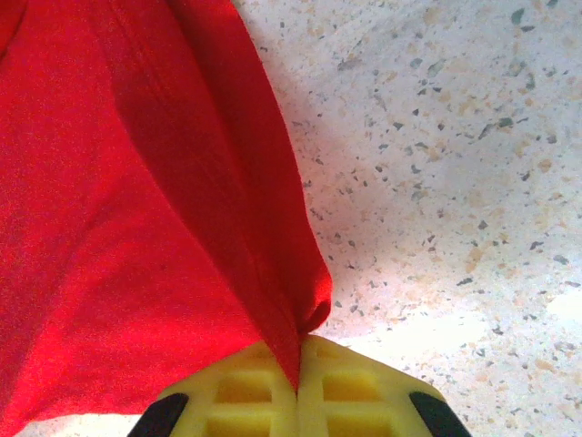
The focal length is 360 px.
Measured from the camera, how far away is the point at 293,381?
6.7 cm

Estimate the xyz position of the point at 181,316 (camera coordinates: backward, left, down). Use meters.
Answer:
(-0.147, 0.046, 0.039)

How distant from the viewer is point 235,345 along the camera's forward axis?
13.9cm

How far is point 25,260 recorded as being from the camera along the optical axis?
18.6 cm

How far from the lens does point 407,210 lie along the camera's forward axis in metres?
0.107

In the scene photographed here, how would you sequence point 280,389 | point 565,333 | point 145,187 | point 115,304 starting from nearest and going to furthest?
point 280,389 < point 565,333 < point 145,187 < point 115,304

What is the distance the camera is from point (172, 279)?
0.479 ft

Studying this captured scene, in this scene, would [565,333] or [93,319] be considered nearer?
[565,333]

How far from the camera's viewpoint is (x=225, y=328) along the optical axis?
140 millimetres

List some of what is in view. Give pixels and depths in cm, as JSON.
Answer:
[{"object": "cloth", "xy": [136, 237], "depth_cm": 14.7}]

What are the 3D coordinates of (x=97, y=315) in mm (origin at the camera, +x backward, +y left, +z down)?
(-166, 92, 44)

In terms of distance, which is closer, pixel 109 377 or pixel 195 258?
pixel 195 258

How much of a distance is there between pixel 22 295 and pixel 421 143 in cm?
21.8

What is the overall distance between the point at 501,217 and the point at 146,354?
152 millimetres

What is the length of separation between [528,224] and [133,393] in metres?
0.180

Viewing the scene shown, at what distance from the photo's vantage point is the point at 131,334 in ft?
0.528

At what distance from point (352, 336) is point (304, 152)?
6.7 centimetres

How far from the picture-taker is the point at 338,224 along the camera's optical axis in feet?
0.387
